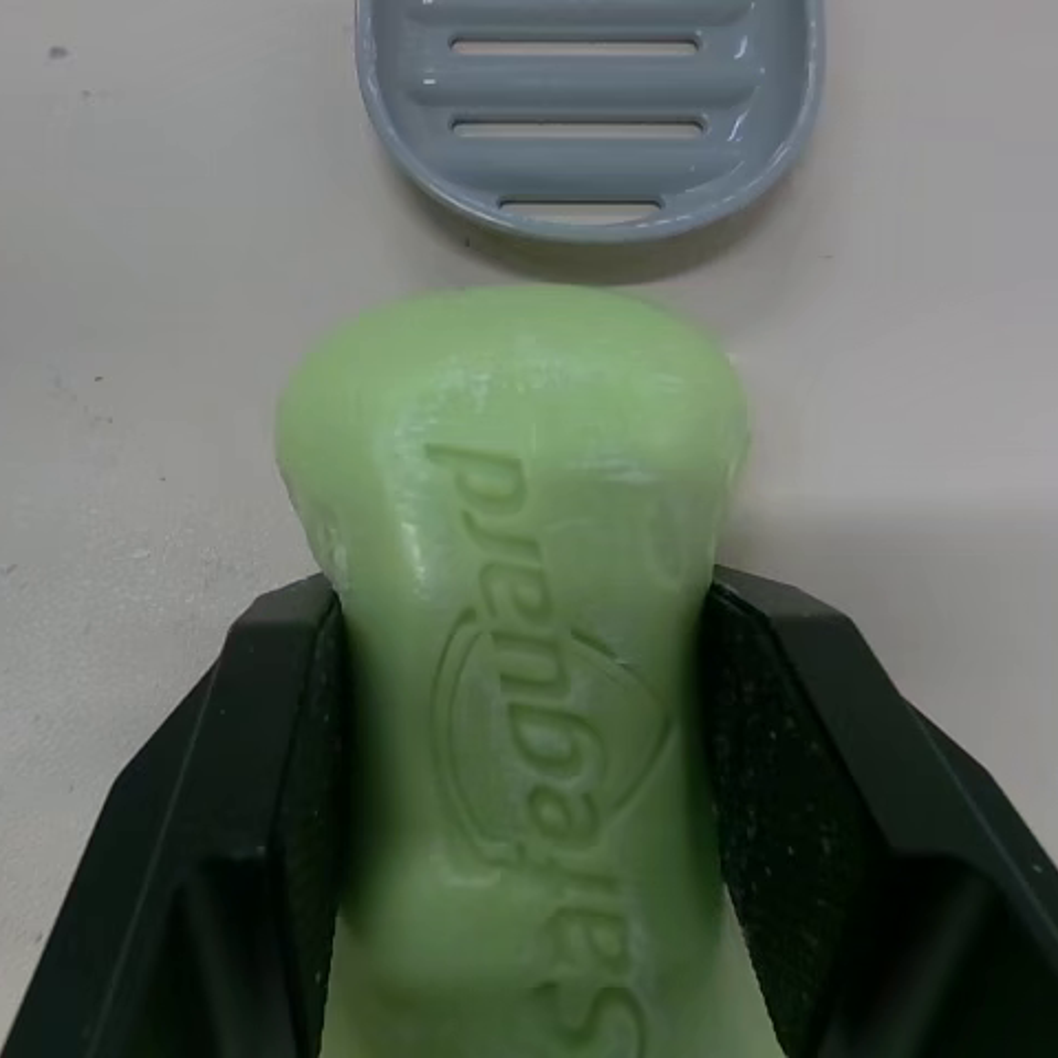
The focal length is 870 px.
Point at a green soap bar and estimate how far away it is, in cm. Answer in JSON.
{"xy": [510, 461], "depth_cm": 8.2}
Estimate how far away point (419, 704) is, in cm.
8.0
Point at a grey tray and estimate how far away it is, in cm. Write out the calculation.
Position in the image: (642, 115)
Endpoints: (373, 121), (812, 121)
Size in the image = 812 - 373 = 439 px
Physical size ~ 5.3 cm
Distance = focal length * physical size / size in the image = 870 * 5.3 / 439 = 10.5 cm
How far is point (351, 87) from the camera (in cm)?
11.6
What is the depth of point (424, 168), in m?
0.104
